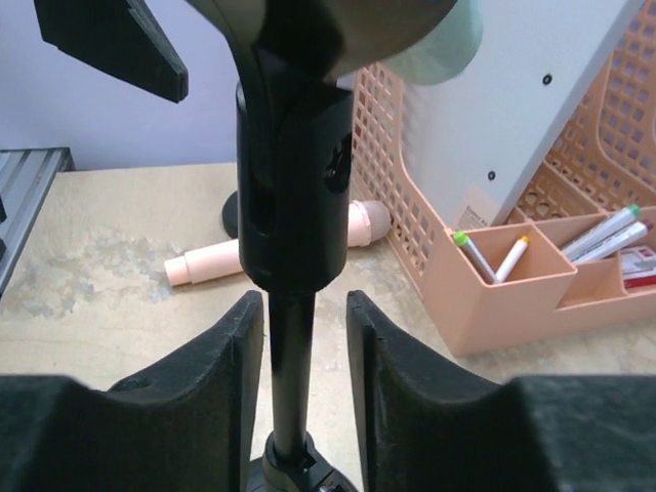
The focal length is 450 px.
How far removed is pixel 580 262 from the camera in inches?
15.86

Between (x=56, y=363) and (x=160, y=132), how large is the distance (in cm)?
34.2

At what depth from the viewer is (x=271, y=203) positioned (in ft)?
0.294

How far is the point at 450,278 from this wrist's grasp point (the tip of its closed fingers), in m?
0.249

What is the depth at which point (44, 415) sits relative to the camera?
0.034m

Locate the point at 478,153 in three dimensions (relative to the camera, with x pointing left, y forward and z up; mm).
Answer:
(-135, 409, 84)

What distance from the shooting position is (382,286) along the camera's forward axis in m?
0.445

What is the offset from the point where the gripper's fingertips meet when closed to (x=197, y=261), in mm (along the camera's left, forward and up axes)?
(115, 265, 3)

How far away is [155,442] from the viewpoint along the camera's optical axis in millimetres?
51

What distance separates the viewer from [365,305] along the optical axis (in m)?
0.126

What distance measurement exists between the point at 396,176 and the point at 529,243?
0.143 m

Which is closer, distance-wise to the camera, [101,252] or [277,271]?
[277,271]

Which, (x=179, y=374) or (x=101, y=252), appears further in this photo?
(x=101, y=252)

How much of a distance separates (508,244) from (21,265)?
468 mm

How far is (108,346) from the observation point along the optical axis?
1.203 feet

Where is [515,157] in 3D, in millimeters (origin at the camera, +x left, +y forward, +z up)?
(-155, 377, 74)

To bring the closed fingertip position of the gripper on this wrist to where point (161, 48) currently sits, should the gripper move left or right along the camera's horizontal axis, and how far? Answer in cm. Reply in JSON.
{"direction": "left", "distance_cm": 5.7}

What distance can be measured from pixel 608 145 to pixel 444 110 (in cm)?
25.9

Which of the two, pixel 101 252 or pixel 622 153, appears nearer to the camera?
pixel 101 252

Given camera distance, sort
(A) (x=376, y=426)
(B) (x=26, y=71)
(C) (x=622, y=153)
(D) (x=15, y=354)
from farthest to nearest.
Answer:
(C) (x=622, y=153), (B) (x=26, y=71), (D) (x=15, y=354), (A) (x=376, y=426)

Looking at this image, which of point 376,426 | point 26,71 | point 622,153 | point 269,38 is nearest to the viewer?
point 269,38

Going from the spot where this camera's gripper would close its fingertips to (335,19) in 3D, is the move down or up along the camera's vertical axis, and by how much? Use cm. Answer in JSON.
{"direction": "up", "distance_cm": 5.4}

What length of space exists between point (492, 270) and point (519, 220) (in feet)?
0.208

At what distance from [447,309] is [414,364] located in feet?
1.027

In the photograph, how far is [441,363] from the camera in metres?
0.087

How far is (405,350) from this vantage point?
0.093m

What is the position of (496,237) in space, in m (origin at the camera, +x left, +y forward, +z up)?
(-0.145, 0.390, 0.007)
